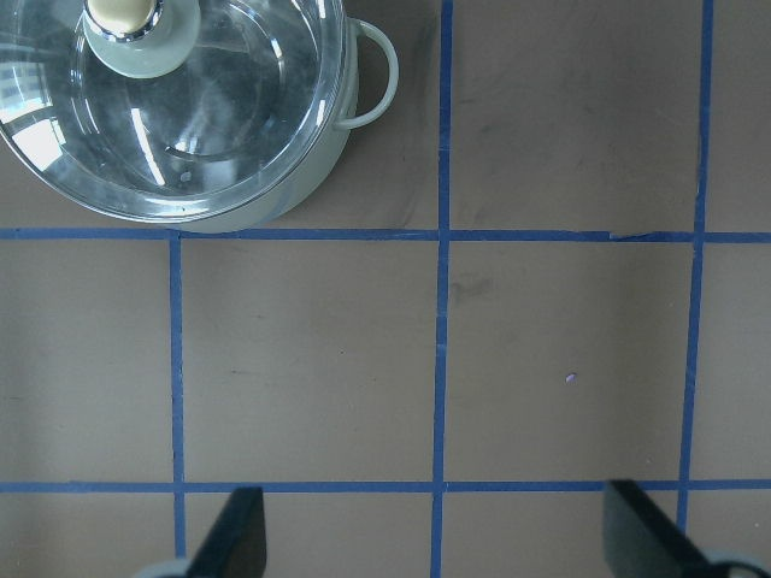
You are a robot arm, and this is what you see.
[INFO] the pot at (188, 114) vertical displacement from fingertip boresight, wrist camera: up 16 cm
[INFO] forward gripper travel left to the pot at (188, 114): 24 cm
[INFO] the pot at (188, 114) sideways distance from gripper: left 15 cm
